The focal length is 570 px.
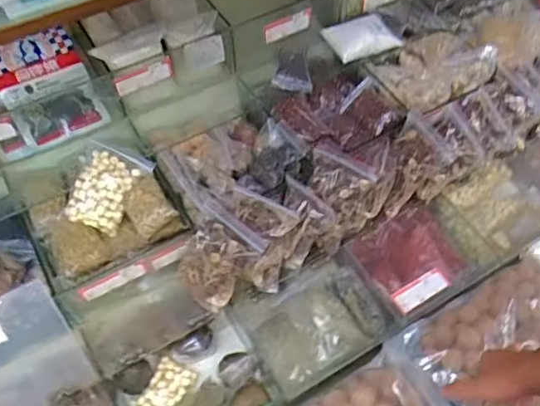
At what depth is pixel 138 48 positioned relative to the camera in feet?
2.948

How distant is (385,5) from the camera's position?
1036mm

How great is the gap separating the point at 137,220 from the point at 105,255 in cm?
6.9

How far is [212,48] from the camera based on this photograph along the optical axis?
937 mm

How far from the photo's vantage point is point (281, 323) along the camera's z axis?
34.55 inches

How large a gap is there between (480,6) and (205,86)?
0.560 meters

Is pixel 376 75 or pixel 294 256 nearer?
pixel 294 256

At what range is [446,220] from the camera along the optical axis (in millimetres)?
994

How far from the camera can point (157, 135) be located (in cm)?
98.4

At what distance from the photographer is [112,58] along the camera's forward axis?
882 millimetres

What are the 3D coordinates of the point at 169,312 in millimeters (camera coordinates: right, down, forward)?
(-155, 171, 899)

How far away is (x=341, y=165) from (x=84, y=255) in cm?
39.7

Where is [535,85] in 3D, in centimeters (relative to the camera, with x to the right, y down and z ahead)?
(45.7, -20.3, 93.8)

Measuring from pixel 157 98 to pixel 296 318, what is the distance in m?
0.442

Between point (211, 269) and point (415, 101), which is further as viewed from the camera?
point (415, 101)

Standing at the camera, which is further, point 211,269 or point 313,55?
point 313,55

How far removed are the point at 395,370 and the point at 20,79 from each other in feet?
2.308

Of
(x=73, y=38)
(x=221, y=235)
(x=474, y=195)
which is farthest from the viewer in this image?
(x=474, y=195)

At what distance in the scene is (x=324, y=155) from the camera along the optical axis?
0.865 meters

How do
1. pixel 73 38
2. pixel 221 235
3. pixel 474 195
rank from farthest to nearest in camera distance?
pixel 474 195, pixel 73 38, pixel 221 235

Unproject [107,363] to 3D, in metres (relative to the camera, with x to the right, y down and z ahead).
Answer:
(-0.241, 0.239, 0.867)

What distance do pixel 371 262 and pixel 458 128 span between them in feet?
0.898

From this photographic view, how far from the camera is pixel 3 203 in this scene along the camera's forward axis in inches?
35.19
